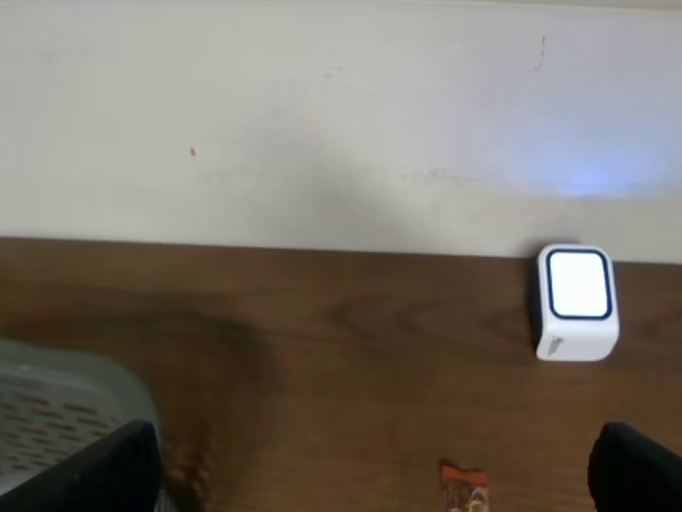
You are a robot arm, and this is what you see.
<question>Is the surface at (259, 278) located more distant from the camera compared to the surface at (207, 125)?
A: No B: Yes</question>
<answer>B</answer>
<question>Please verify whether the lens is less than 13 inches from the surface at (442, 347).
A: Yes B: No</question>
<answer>B</answer>
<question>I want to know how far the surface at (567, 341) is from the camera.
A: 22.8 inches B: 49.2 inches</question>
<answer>A</answer>
